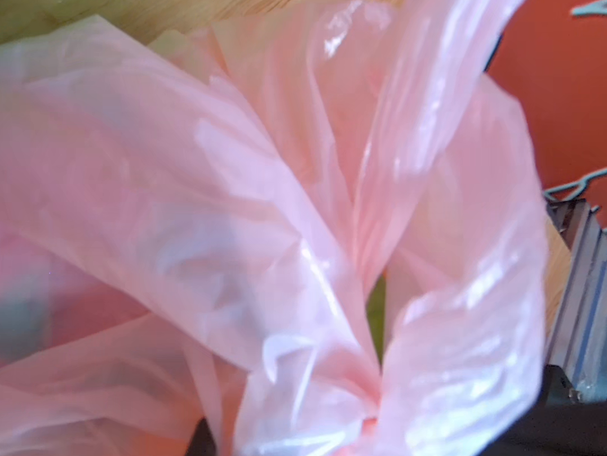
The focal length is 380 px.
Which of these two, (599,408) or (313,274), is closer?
(313,274)

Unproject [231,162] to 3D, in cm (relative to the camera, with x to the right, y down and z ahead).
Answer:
(-1.7, -1.5, 8.8)

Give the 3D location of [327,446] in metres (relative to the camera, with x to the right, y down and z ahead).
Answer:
(0.004, 0.041, 0.080)

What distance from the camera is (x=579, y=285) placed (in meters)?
0.49

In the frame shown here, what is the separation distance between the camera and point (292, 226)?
87mm

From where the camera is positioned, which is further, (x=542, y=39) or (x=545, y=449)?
(x=542, y=39)

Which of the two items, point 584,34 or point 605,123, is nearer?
point 584,34

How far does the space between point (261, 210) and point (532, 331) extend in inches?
2.69

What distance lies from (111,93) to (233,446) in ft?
0.27

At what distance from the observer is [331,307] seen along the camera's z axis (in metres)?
0.09

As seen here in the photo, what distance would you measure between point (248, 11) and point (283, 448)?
0.821 feet

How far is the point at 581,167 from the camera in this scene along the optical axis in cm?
51.0

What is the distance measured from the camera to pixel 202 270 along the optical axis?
8.3 cm

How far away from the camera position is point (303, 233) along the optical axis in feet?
0.29

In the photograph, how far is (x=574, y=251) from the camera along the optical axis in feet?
1.62

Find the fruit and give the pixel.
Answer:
[15,317]

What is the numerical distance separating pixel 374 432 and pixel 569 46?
0.47 metres

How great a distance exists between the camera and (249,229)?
8.5cm
